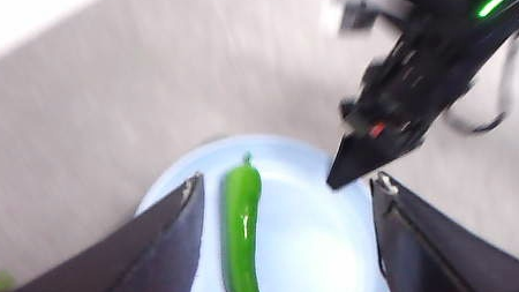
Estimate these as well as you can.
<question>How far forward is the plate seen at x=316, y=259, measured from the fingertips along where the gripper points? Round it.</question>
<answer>30 cm</answer>
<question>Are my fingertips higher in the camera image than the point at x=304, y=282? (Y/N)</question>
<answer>Y</answer>
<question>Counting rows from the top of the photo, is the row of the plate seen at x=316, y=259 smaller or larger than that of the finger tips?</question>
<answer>larger</answer>
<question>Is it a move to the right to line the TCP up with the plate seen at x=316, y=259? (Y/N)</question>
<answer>Y</answer>
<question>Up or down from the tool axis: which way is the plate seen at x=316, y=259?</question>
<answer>down</answer>
